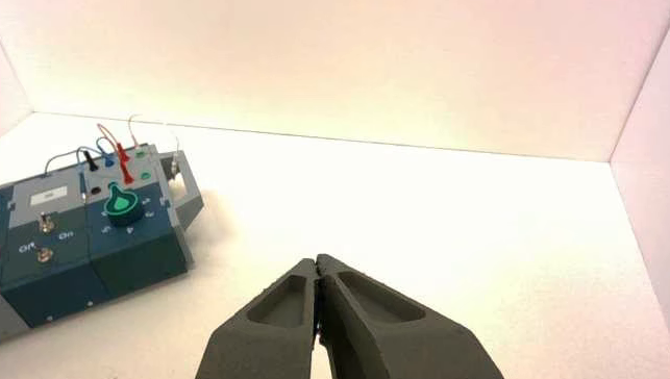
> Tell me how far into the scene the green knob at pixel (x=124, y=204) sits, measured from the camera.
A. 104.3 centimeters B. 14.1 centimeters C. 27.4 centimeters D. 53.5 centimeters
D.
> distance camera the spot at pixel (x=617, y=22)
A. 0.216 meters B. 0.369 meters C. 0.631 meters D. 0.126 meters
C.
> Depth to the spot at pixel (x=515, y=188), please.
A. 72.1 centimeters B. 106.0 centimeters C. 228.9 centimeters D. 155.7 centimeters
A.
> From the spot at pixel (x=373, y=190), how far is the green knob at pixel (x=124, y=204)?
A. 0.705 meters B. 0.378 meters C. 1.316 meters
B.
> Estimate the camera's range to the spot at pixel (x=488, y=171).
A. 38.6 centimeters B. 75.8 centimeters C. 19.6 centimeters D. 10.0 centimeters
B.
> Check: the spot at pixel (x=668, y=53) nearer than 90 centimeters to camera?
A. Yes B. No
A.
